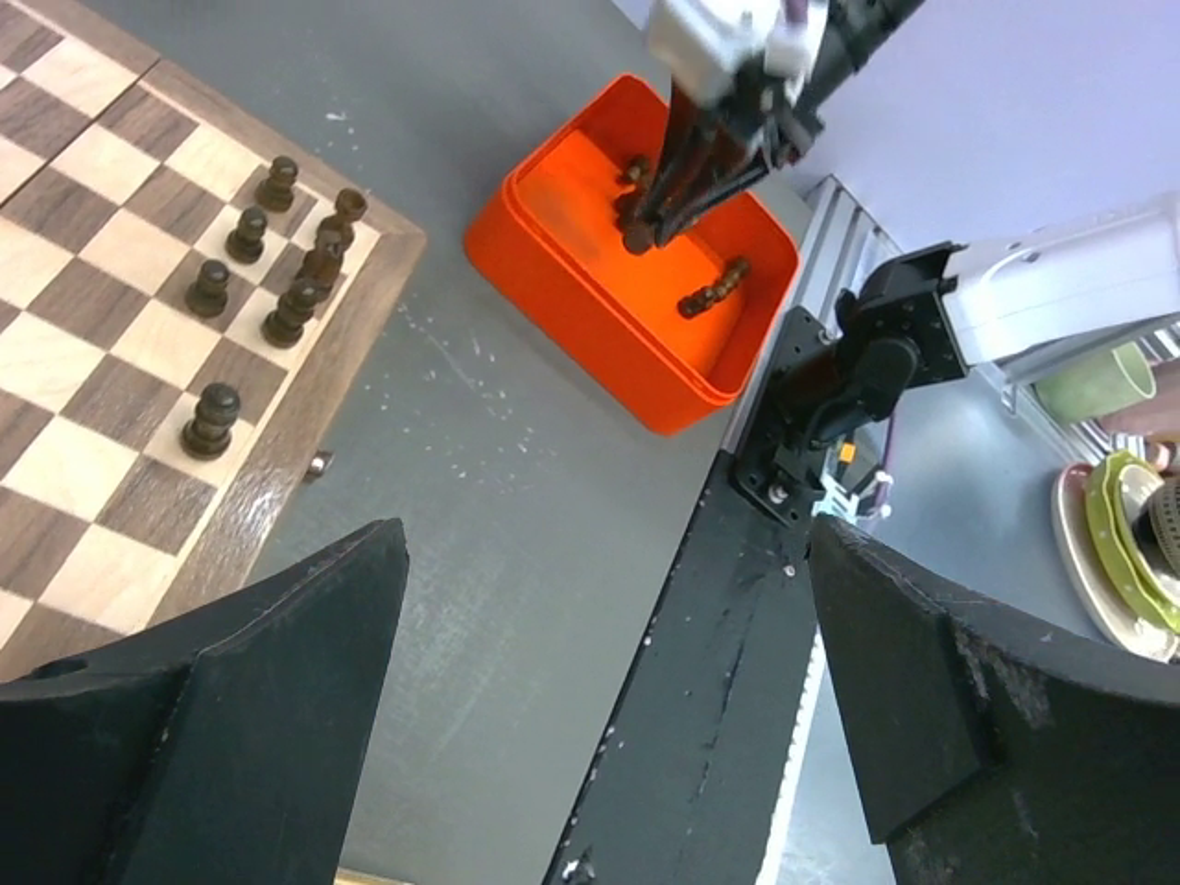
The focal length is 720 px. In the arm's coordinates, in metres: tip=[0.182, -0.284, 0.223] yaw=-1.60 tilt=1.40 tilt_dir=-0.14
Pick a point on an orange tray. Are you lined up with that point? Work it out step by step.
Orange tray: pixel (546, 240)
Going straight down, the gripper lands at: (344, 684)
Error right in the image ≈ 0.053 m
Error up in the image ≈ 0.229 m
Image right, in the arm's axes = (cos(yaw), sin(yaw)) = (cos(-1.60), sin(-1.60)) = (-0.029, -1.000)
Image up, in the arm's axes = (-sin(yaw), cos(yaw)) = (1.000, -0.029)
Move = error right × image right + error up × image up = 0.053 × (-0.029, -1.000) + 0.229 × (1.000, -0.029) = (0.227, -0.060) m
Goal = tip + move = (0.182, -0.284) + (0.227, -0.060) = (0.409, -0.344) m
Length of the move = √(0.227² + (-0.060)²) = 0.235 m
Lined up (within 0.02 m)? 0.235 ≥ 0.02, so no
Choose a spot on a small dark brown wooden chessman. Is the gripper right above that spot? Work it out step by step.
Small dark brown wooden chessman: pixel (244, 244)
Going straight down, the gripper lands at: (344, 684)
Error right in the image ≈ -0.085 m
Error up in the image ≈ 0.171 m
Image right, in the arm's axes = (cos(yaw), sin(yaw)) = (cos(-1.60), sin(-1.60)) = (-0.029, -1.000)
Image up, in the arm's axes = (-sin(yaw), cos(yaw)) = (1.000, -0.029)
Move = error right × image right + error up × image up = -0.085 × (-0.029, -1.000) + 0.171 × (1.000, -0.029) = (0.173, 0.080) m
Goal = tip + move = (0.182, -0.284) + (0.173, 0.080) = (0.355, -0.204) m
Length of the move = √(0.173² + 0.080²) = 0.191 m
Lined up (within 0.02 m)? 0.191 ≥ 0.02, so no
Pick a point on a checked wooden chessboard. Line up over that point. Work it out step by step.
Checked wooden chessboard: pixel (133, 166)
Going straight down, the gripper lands at: (344, 684)
Error right in the image ≈ -0.134 m
Error up in the image ≈ 0.196 m
Image right, in the arm's axes = (cos(yaw), sin(yaw)) = (cos(-1.60), sin(-1.60)) = (-0.029, -1.000)
Image up, in the arm's axes = (-sin(yaw), cos(yaw)) = (1.000, -0.029)
Move = error right × image right + error up × image up = -0.134 × (-0.029, -1.000) + 0.196 × (1.000, -0.029) = (0.200, 0.128) m
Goal = tip + move = (0.182, -0.284) + (0.200, 0.128) = (0.382, -0.156) m
Length of the move = √(0.200² + 0.128²) = 0.237 m
Already lined up (within 0.02 m)? 0.237 ≥ 0.02, so no
